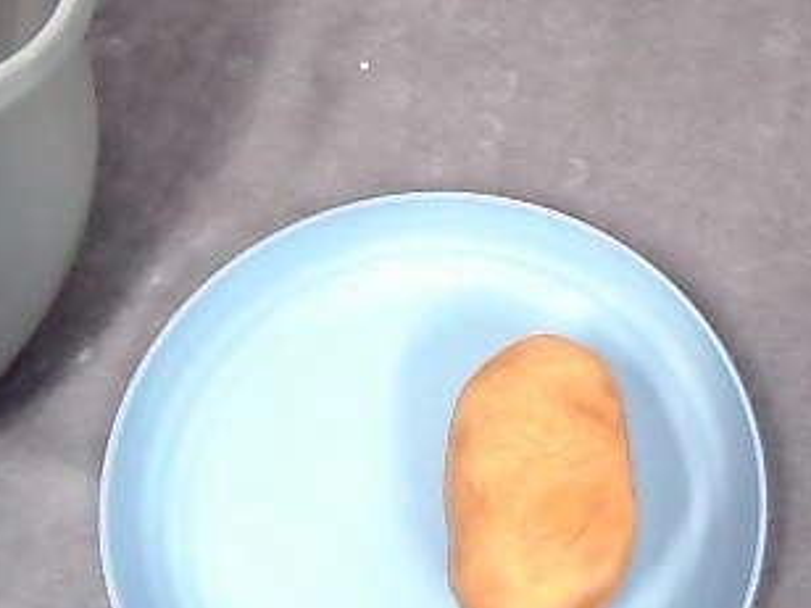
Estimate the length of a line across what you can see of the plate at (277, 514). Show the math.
Physical size ≈ 19.9 cm
Edges: (101, 511), (767, 511)
Size in the image = 767 − 101 = 666 px
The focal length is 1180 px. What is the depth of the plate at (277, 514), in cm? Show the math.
Distance from the camera = focal length × physical size ÷ size in the image = 1180 × 19.9 ÷ 666 = 35.3 cm
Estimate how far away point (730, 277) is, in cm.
39.2
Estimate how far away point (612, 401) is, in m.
0.33
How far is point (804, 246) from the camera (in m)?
0.39
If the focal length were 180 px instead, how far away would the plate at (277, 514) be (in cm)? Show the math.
Distance from the camera = focal length × physical size ÷ size in the image = 180 × 19.9 ÷ 666 = 5.4 cm
